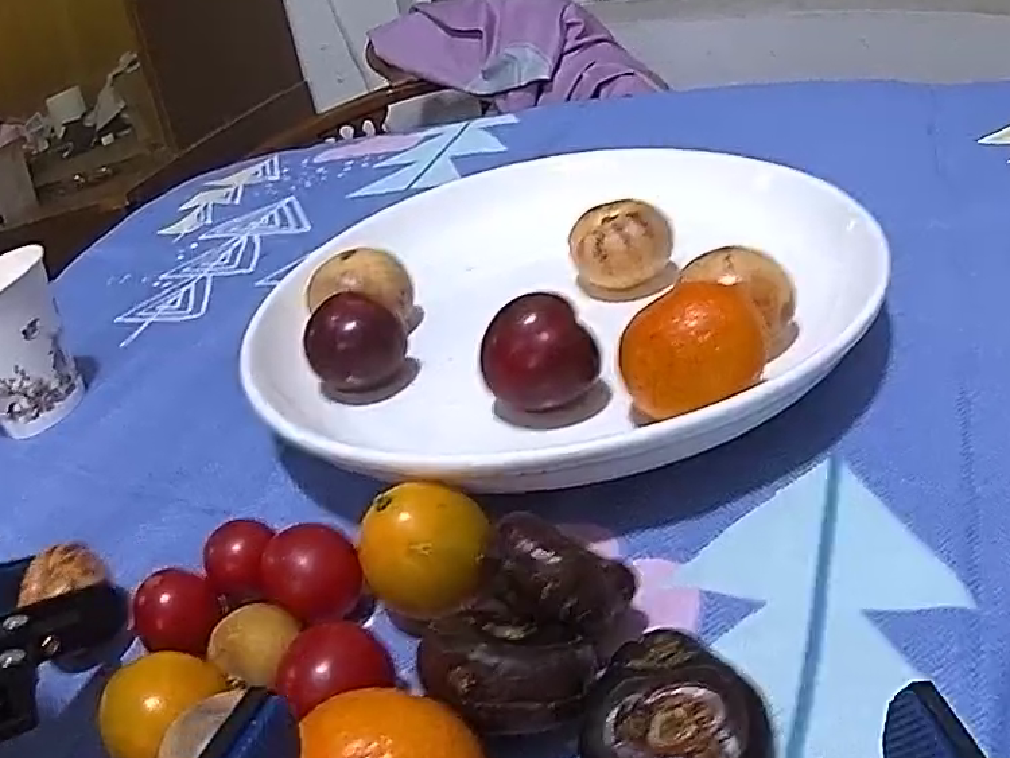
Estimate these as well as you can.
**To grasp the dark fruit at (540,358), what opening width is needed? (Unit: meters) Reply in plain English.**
A gripper closing on the dark fruit at (540,358) needs an opening of about 0.037 meters.

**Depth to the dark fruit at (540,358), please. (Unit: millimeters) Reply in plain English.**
The distance from the camera to the dark fruit at (540,358) is 261 millimeters.

